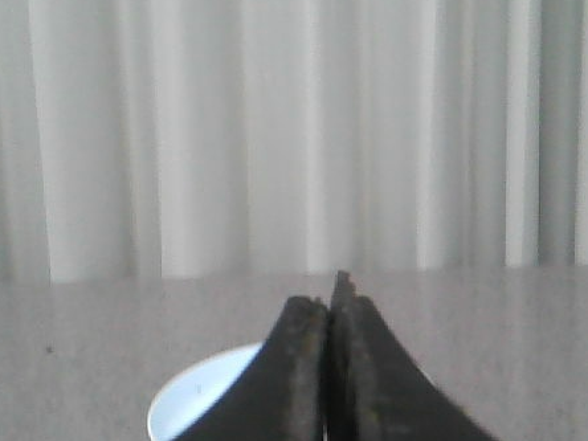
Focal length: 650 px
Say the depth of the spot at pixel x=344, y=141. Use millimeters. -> 753 mm
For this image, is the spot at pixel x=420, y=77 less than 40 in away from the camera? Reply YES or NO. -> YES
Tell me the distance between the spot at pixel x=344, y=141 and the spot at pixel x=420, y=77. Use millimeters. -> 113 mm
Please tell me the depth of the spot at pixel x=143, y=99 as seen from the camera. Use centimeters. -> 76 cm
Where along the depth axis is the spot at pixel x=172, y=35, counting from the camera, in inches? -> 29 in
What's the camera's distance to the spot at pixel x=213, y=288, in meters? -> 0.74 m
